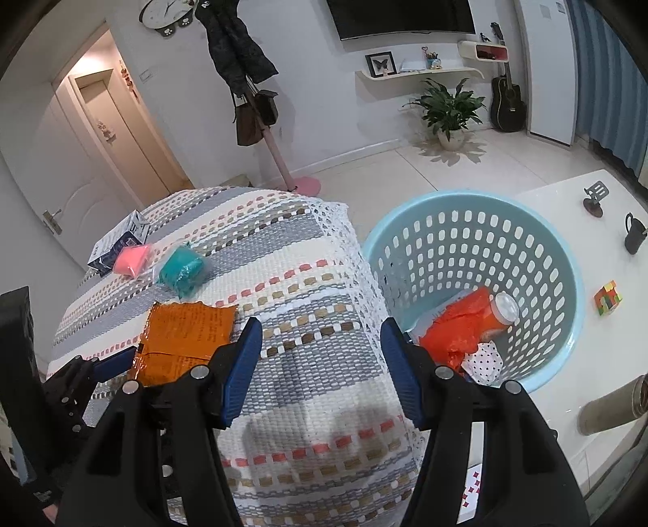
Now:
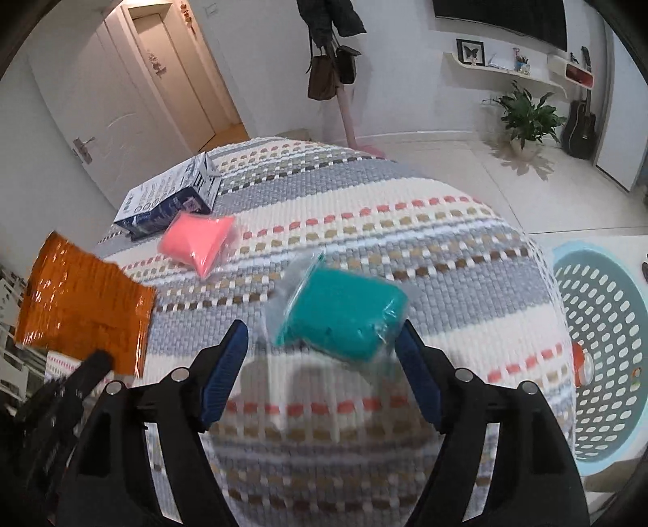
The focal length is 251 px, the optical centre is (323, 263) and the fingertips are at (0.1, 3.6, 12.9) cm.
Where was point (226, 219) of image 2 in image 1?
[147, 246]
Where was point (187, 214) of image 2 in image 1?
[127, 247]
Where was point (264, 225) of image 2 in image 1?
[166, 244]
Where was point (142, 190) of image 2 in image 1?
[103, 241]
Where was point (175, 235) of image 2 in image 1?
[121, 261]
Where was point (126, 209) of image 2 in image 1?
[95, 254]
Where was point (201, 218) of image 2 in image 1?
[134, 247]
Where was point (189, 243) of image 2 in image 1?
[128, 263]
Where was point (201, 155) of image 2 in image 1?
[134, 211]
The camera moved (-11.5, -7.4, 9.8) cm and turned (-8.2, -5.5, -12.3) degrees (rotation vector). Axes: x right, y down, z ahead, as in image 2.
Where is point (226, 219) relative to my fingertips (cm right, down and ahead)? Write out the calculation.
Match in image 1: (147, 246)
Lens distortion: too large to triangulate
Depth ≈ 17.6 cm
Right of the camera ≈ -7.3 cm
Down from the camera ≈ -3.3 cm
Offset = (right, down, depth) - fingertips = (-7.3, -3.3, 17.6) - (0.1, 3.6, 12.9) = (-7.4, -6.9, 4.7) cm
Is that point where the fingertips would close? no
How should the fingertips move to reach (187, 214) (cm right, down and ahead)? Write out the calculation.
Match in image 1: (127, 247)
Lens distortion: too large to triangulate
Depth ≈ 17.8 cm
Right of the camera ≈ -11.0 cm
Down from the camera ≈ -3.9 cm
Offset = (right, down, depth) - fingertips = (-11.0, -3.9, 17.8) - (0.1, 3.6, 12.9) = (-11.1, -7.5, 4.9) cm
Is that point where the fingertips would close? no
